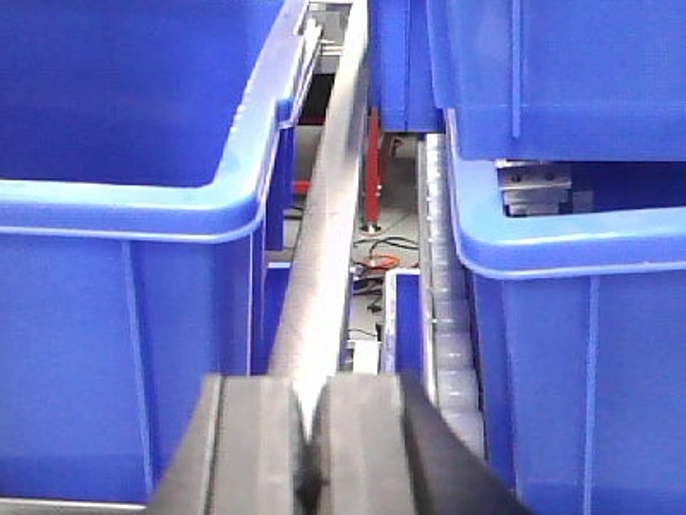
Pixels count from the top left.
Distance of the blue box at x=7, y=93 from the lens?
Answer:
60.3 centimeters
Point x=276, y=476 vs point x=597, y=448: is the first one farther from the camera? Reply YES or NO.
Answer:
NO
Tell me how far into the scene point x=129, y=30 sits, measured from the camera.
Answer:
56.6 centimeters
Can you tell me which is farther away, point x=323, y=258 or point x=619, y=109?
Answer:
Point x=323, y=258
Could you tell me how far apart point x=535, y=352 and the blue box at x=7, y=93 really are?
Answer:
44.2 centimeters
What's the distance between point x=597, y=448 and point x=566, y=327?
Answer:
6.3 centimeters
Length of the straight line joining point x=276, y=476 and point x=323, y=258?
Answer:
40.7 centimeters
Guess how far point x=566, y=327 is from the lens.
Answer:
33.4 centimeters
